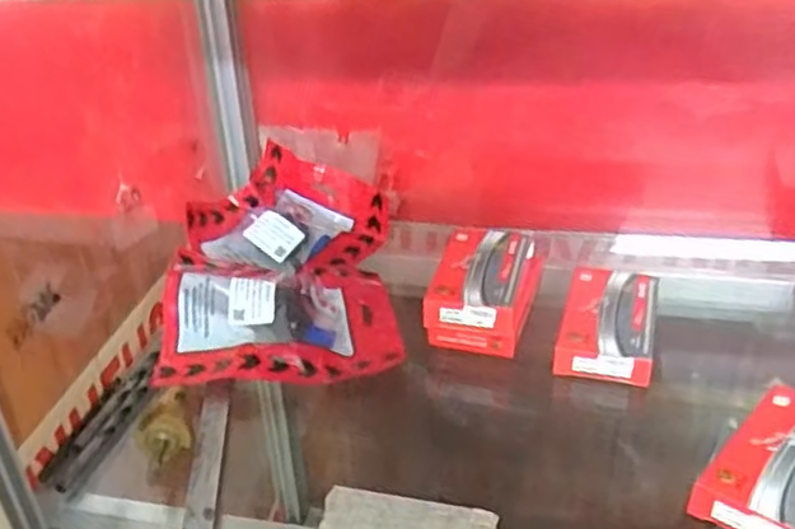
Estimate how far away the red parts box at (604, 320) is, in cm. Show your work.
Edges: (615, 270), (600, 380)
Physical span ≈ 7.2 cm
Span in the image = √((615 - 600)² + (380 - 270)²) = 111 px
Focal length ≈ 810 px
Depth = focal length · physical span / span in the image = 810 · 7.2 / 111 = 52.5 cm
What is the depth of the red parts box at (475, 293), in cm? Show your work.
Edges: (503, 230), (462, 351)
Physical span ≈ 8.6 cm
Span in the image = √((503 - 462)² + (351 - 230)²) = 128 px
Depth = focal length · physical span / span in the image = 810 · 8.6 / 128 = 54.4 cm
